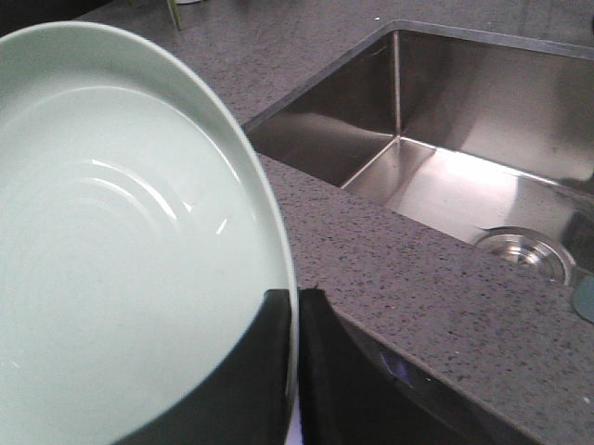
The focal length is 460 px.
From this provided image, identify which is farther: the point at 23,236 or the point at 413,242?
the point at 413,242

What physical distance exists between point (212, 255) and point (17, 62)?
0.10m

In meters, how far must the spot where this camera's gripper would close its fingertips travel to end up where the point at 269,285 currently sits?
0.02

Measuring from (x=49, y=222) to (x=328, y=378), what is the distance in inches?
5.03

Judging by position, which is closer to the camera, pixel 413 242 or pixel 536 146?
pixel 413 242

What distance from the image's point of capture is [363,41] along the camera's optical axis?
0.66m

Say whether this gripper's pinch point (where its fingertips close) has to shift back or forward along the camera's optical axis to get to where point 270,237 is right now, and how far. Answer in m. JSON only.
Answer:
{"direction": "forward", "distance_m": 0.023}

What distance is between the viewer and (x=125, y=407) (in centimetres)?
14.2

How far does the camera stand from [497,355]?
27.9cm

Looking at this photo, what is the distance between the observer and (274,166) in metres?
0.47

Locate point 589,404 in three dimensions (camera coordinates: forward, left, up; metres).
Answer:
(0.250, -0.159, -0.107)

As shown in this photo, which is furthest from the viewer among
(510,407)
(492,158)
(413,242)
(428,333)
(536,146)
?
(492,158)

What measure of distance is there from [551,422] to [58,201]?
0.26 m

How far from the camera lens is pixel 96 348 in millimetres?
150

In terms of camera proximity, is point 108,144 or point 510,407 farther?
point 510,407

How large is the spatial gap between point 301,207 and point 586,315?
0.22 metres

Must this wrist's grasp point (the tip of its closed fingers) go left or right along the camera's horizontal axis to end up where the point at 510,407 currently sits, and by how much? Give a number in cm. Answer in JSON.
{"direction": "right", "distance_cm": 11.8}

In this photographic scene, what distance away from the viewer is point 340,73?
0.64 m

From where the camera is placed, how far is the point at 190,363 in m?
0.14

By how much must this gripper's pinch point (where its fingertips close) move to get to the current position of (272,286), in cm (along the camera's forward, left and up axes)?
(2.0, 0.7, 0.6)

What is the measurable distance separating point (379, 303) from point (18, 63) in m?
0.25

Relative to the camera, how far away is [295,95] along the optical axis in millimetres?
592

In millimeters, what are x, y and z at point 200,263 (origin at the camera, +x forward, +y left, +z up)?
(149, 30, -18)

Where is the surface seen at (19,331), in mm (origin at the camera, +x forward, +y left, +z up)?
(156, 93, -42)

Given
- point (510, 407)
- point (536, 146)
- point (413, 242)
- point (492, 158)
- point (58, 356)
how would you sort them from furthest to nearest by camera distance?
point (492, 158) → point (536, 146) → point (413, 242) → point (510, 407) → point (58, 356)

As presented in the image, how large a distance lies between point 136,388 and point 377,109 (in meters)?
0.65

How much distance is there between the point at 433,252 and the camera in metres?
0.35
